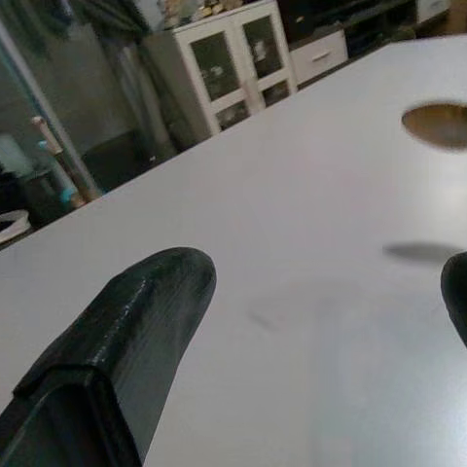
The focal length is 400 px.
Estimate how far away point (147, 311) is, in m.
0.070
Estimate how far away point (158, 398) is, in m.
0.075
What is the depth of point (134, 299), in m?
0.070
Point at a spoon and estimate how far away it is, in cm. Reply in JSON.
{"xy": [449, 125], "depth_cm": 28.0}
